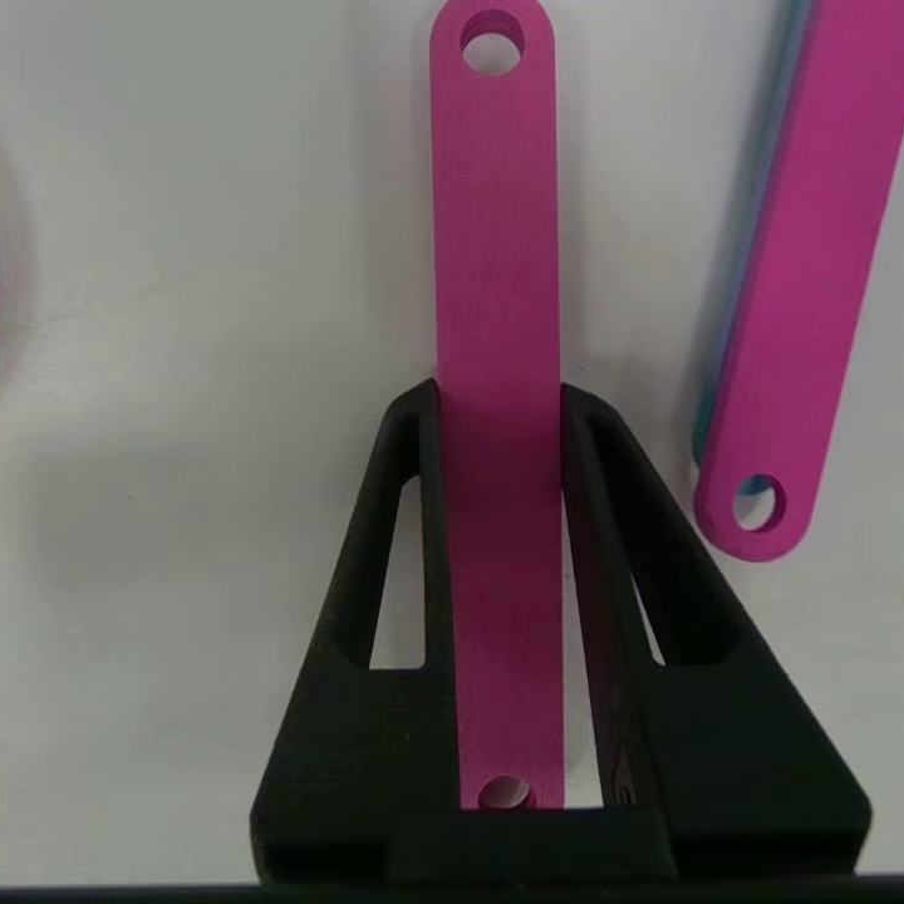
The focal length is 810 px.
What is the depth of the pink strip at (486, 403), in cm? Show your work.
Real span ≈ 1.6 cm
Edges: (441, 404), (559, 402)
Span in the image = sqrt((559 - 441)^2 + (404 - 402)^2) = 118 px
Depth = focal length * real span / span in the image = 810 * 1.6 / 118 = 11.0 cm
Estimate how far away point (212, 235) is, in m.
0.119
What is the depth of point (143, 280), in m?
0.117
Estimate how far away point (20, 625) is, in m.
0.115
